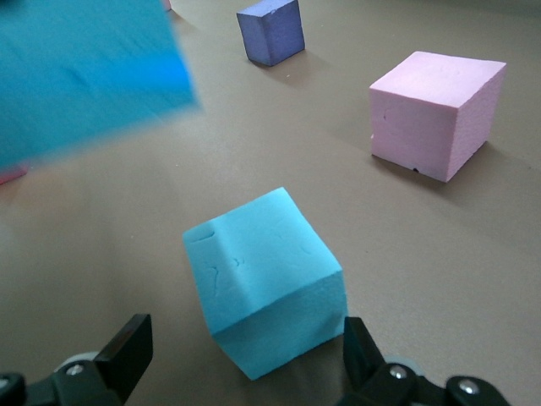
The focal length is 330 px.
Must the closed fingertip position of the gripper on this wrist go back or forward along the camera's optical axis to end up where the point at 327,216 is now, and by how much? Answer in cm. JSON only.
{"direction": "forward", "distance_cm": 7.2}

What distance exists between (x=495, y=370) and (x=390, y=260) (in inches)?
2.85

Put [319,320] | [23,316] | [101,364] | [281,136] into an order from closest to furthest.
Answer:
[101,364], [319,320], [23,316], [281,136]

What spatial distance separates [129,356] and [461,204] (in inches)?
8.32

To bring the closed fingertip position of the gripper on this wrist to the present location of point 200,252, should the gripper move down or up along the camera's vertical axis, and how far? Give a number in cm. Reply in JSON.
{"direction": "up", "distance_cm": 3.7}

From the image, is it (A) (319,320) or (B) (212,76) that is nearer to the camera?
(A) (319,320)

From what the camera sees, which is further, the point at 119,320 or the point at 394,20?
the point at 394,20

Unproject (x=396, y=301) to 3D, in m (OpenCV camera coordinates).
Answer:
(0.069, 0.054, 0.181)

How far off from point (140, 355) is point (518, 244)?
0.209 meters

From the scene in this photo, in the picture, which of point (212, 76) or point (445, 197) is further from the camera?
point (212, 76)

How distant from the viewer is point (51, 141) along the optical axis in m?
0.114

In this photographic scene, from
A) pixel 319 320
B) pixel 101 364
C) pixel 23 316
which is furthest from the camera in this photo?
pixel 23 316

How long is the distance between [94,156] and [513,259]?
1.322ft

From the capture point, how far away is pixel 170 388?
176mm

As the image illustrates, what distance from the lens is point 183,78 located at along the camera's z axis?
0.118 metres

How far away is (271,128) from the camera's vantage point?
1.087 ft

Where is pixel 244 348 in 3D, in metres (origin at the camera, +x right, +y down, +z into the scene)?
(-0.012, 0.063, 0.143)

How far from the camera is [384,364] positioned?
113 millimetres

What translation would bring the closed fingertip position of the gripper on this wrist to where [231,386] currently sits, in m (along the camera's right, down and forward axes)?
(-0.011, 0.036, 0.006)

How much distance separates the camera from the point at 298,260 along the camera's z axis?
142 millimetres

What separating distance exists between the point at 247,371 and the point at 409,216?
0.141 meters

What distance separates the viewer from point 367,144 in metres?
0.281

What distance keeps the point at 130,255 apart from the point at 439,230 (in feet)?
0.730

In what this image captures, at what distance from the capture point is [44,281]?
254mm

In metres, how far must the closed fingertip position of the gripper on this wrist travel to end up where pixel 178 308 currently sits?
0.068

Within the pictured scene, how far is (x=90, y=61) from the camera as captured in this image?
10.8cm

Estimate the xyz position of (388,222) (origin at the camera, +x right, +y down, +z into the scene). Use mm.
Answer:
(78, 12, 219)
